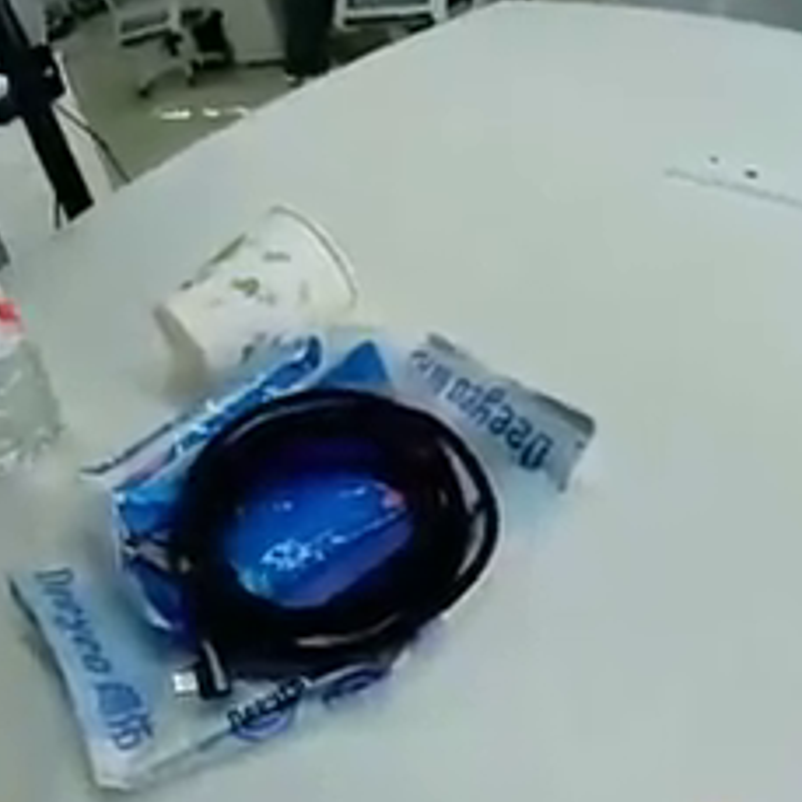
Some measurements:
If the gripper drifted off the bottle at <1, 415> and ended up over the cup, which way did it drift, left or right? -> Right.
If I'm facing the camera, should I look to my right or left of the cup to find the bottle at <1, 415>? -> Right.
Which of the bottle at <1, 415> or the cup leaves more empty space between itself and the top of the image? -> The bottle.
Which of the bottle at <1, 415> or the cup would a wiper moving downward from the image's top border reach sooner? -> The cup.
